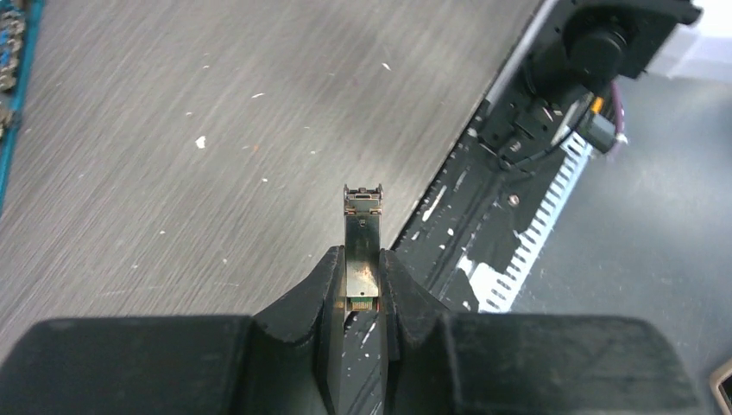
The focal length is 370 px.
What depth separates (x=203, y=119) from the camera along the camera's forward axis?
0.32m

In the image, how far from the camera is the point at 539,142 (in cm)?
37.1

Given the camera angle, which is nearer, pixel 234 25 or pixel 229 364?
pixel 229 364

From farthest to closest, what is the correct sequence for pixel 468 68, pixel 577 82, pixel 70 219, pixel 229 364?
1. pixel 468 68
2. pixel 577 82
3. pixel 70 219
4. pixel 229 364

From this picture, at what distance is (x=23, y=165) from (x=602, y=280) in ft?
1.76

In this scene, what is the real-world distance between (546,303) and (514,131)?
0.569 feet

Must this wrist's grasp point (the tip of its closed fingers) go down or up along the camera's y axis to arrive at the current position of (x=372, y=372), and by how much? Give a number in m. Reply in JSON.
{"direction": "down", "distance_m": 0.127}

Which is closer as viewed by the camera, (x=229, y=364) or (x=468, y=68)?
(x=229, y=364)

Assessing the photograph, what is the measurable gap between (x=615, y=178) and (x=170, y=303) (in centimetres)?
45.4

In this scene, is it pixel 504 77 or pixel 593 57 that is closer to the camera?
pixel 593 57

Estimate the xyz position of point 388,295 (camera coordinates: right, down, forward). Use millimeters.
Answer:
(6, 22, 95)

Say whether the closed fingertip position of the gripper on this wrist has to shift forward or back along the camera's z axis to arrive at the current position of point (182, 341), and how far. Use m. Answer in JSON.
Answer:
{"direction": "back", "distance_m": 0.117}

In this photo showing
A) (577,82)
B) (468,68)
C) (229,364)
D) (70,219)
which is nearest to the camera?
(229,364)

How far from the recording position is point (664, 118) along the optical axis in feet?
1.36

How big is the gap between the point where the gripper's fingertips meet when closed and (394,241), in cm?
20.1

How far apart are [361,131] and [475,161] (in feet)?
0.38

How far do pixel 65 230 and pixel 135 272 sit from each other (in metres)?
0.06

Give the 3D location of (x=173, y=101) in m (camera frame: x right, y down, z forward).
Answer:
(-0.166, -0.093, 0.319)

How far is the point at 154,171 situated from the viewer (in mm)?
312

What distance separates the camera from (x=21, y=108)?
0.29m

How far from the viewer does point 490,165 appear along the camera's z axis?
14.54 inches

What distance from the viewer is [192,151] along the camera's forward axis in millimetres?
319

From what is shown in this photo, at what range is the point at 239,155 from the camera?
32.6 centimetres

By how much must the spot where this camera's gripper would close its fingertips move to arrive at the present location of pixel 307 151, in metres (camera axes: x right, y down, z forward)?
(-0.050, -0.070, 0.188)

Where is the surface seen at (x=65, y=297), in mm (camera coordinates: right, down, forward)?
(-238, 70, 292)

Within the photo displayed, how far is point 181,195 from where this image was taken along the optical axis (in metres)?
0.32
